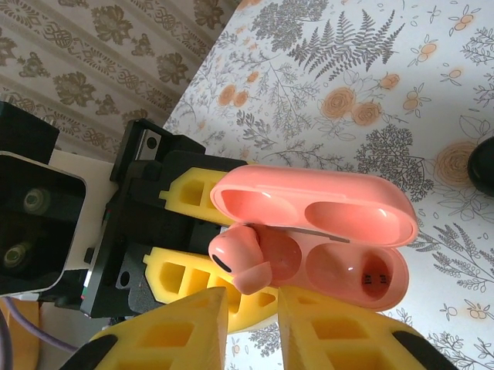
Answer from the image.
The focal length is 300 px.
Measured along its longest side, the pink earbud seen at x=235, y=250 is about 2.1 cm.
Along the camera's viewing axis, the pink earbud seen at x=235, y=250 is 9.3 cm out.
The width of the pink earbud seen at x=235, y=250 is 1.3 cm.
